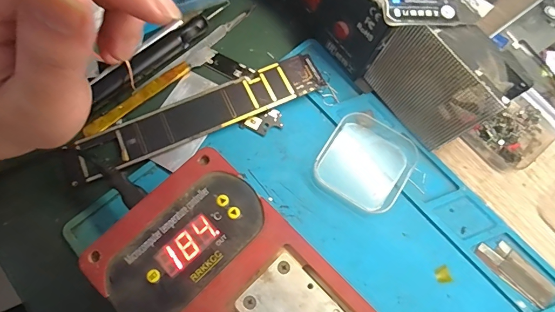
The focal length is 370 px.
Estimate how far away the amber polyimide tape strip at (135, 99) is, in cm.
29.3
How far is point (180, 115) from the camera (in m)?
0.28
